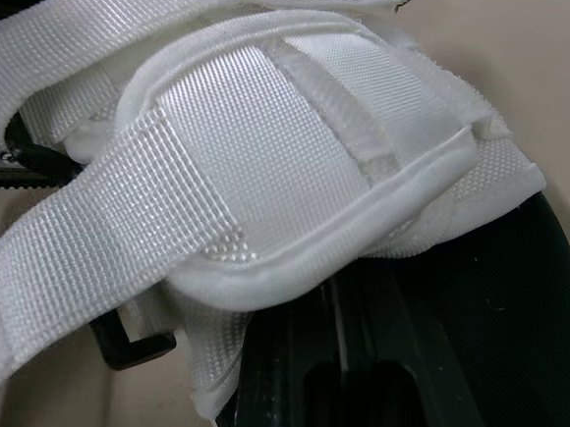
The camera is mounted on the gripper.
Of the surface at (360, 46) and the surface at (115, 403), the camera is closer to the surface at (360, 46).
As far as I can tell, the surface at (469, 154) is 7 cm from the camera.
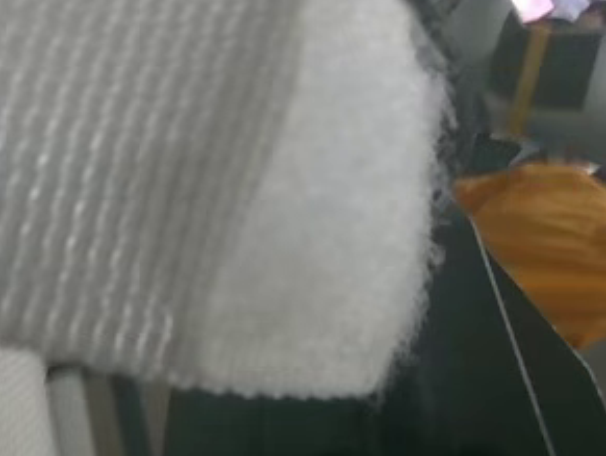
Of the surface at (423, 63) and the surface at (567, 119), the camera is closer to the surface at (423, 63).
As far as I can tell, the surface at (180, 338) is 6 cm from the camera.
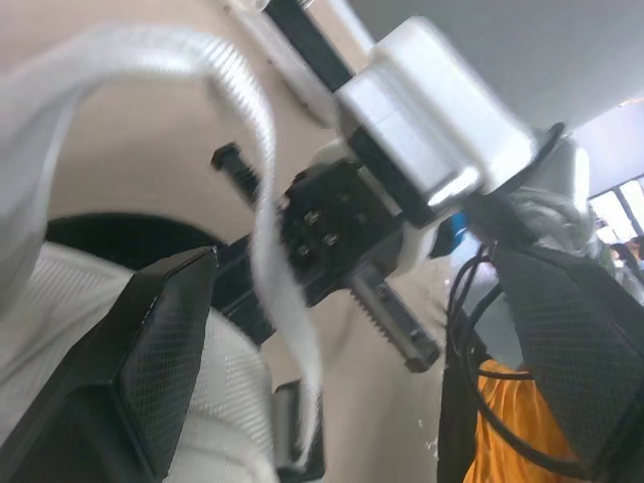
Of the surface at (253, 433) and the surface at (583, 253), the camera is closer to the surface at (253, 433).
As far as I can tell, the surface at (263, 434) is 10 cm from the camera.
